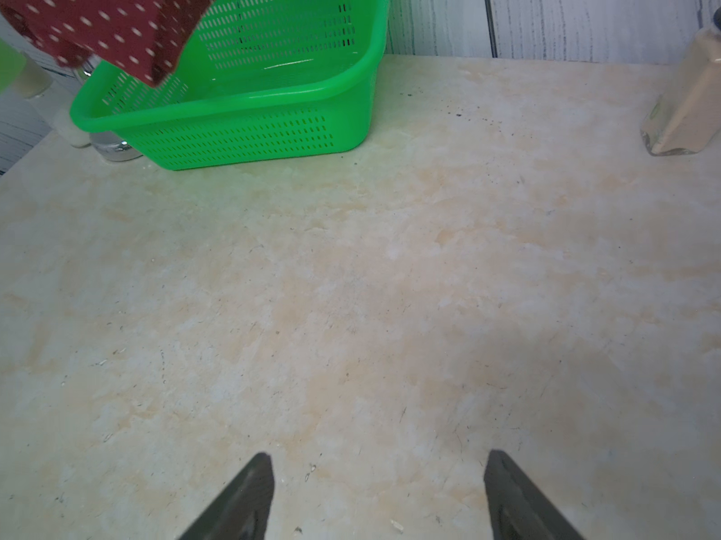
State the lateral offset of the basket near x=237, y=136 with respect to the gripper tips. (in centimetres) Tell me briefly. Taken left-right from the claw, the basket near x=237, y=136 is located 16.4 cm to the left.
What advance is still needed to bring the fingertips level with the basket near x=237, y=136, in centimetres? Tell me briefly. Looking down the gripper's axis, the fingertips are behind the basket near x=237, y=136 by 29.9 cm.
